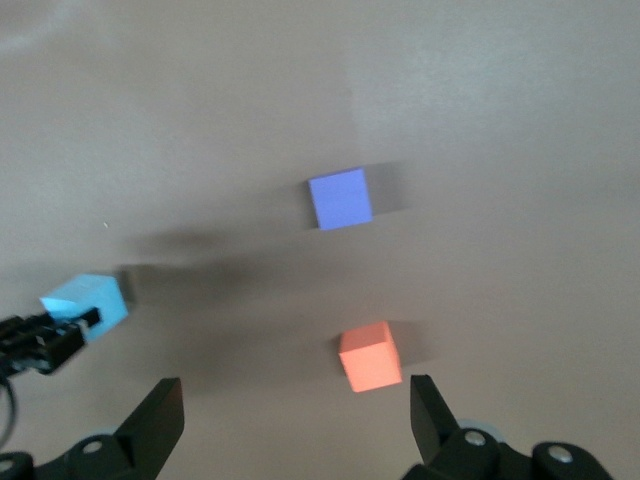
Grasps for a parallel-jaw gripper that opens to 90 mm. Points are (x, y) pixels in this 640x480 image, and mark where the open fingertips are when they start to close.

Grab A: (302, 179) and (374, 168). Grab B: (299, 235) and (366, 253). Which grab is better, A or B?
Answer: A

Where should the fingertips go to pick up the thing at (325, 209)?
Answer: [[309, 203], [376, 189]]

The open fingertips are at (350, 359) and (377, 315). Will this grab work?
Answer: No

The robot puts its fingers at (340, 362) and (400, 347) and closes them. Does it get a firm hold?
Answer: Yes

